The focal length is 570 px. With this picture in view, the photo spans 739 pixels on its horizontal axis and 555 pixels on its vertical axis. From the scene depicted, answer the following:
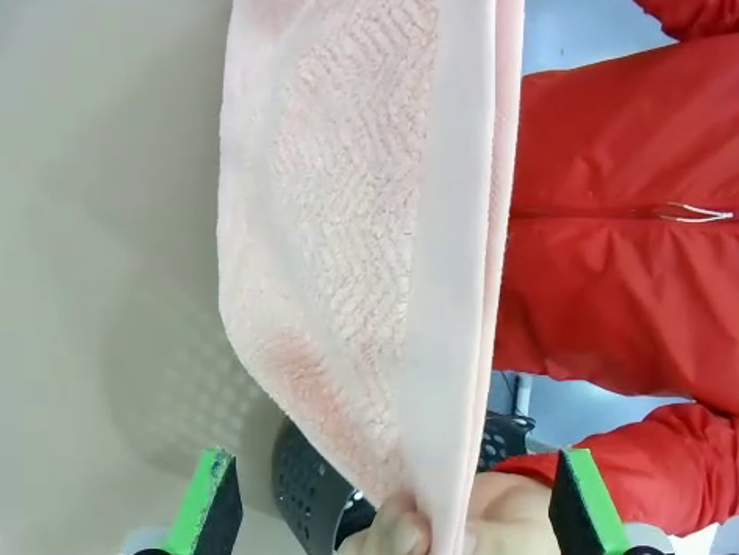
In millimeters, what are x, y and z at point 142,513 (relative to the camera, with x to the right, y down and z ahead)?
(-244, 248, 534)

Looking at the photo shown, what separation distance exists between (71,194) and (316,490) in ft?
1.185

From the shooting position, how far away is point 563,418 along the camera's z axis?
7.542 feet

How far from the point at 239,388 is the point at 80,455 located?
18.6 cm

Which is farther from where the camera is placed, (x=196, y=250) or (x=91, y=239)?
(x=196, y=250)

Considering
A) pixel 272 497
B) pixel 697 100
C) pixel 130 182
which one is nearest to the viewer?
pixel 697 100

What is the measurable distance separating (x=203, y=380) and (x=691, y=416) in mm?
487

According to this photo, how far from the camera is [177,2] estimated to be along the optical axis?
0.515 m

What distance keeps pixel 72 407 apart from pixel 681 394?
605 millimetres

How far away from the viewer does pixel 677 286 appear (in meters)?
0.470

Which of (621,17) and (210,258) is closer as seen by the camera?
(210,258)

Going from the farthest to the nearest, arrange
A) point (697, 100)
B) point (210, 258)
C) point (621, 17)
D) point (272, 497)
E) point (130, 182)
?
1. point (621, 17)
2. point (272, 497)
3. point (210, 258)
4. point (130, 182)
5. point (697, 100)

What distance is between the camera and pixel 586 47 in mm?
2167

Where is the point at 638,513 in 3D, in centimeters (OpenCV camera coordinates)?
(20.2, 17.4, 36.4)

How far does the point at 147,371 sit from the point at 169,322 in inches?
2.12

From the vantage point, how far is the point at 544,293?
0.595 meters

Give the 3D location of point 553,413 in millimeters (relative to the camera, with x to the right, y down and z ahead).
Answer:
(782, 568, 2258)

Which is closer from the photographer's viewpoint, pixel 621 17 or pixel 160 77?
pixel 160 77

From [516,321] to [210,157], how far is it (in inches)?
15.47

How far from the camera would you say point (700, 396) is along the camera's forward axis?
1.549ft

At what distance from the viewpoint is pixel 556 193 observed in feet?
1.874

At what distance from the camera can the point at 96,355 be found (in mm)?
503

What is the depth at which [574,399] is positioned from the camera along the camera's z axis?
232.6cm
